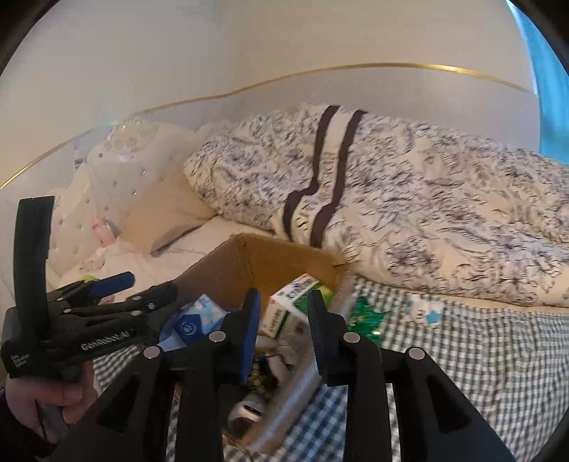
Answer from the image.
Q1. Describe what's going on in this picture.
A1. A hand holds a black gripper over an open box with assorted items inside, including something blue and something white and green. The box sits on a bed with checked and floral fabric, and a couple of small items lie on the fabric beyond it. A pale headboard or wall with a gold-coloured trim is behind the bed.

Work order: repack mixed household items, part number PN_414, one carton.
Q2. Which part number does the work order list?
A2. The work order lists part number PN_414.

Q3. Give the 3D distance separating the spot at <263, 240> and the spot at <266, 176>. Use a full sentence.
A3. distance from the spot at <263, 240> to the spot at <266, 176> is roughly 34.1 cm

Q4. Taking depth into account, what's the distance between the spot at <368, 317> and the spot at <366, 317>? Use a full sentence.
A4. The real-world distance between the spot at <368, 317> and the spot at <366, 317> is approximately 0.4 cm.

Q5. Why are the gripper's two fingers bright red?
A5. They aren't red; they're black.

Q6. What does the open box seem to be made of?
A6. Brown cardboard.

